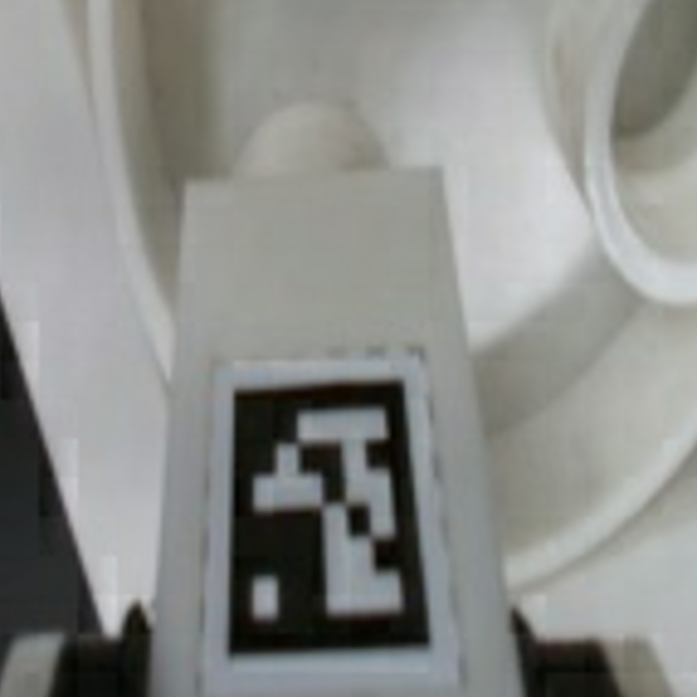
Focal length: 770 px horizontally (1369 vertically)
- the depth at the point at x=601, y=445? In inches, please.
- 5.2 in.
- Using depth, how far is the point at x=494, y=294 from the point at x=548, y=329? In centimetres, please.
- 1.0 cm.
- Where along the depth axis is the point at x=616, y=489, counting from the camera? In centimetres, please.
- 12.6 cm.
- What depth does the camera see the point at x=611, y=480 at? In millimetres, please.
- 127 mm.
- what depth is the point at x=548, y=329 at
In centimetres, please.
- 13.9 cm.
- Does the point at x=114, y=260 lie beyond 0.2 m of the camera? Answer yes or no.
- No.
